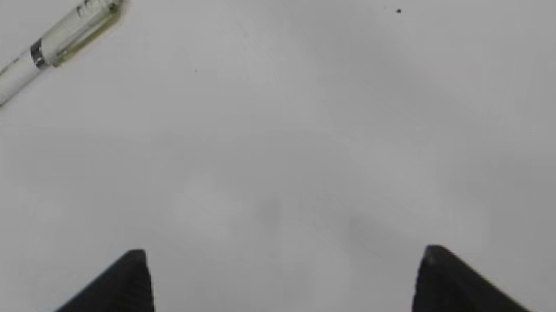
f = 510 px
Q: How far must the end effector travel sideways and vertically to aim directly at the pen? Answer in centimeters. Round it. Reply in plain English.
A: 8 cm left and 4 cm up should do it.
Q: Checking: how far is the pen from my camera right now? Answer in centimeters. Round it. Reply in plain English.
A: Maybe 24 cm.
